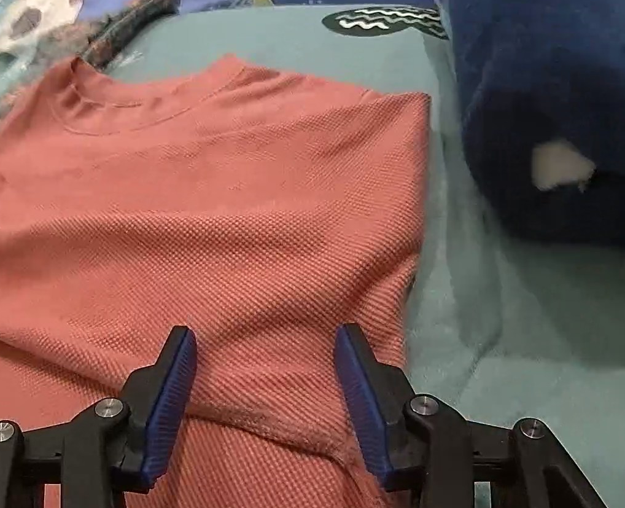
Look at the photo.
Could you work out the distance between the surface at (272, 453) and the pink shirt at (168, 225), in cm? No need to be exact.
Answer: 9 cm.
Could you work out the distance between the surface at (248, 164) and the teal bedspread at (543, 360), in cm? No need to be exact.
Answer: 14 cm.
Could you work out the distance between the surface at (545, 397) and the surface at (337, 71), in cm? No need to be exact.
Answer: 21 cm.
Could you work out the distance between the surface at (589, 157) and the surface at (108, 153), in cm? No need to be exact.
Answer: 22 cm.
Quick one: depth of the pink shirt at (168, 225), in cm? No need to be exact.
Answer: 13 cm.
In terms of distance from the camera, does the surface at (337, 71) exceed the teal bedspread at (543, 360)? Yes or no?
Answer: Yes.
